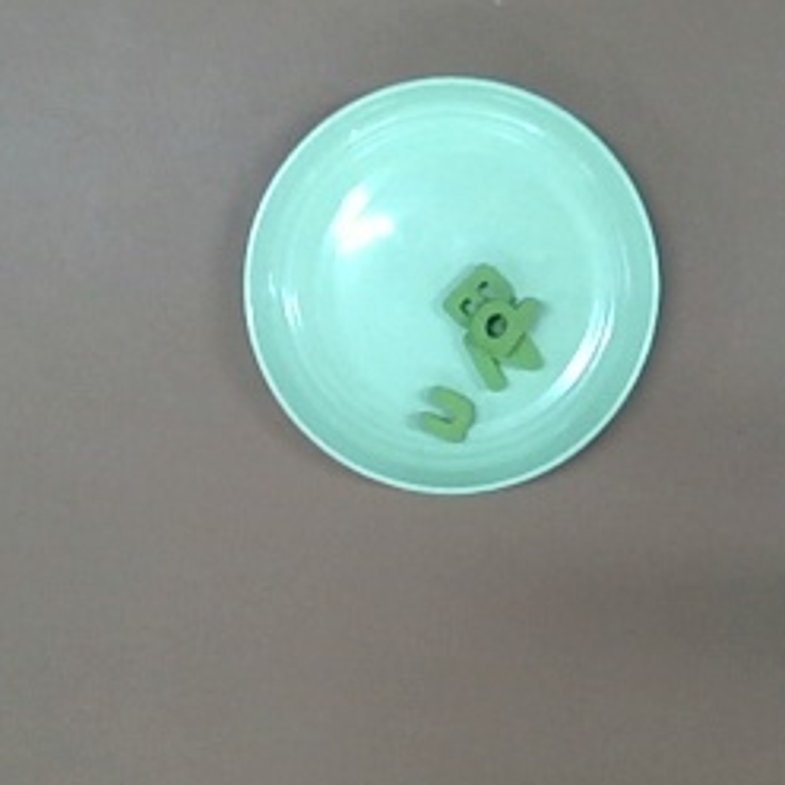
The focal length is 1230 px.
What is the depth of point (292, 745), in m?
0.649
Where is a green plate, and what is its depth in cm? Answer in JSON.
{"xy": [428, 182], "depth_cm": 60.6}
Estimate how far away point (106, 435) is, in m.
0.630
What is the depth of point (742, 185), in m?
0.608
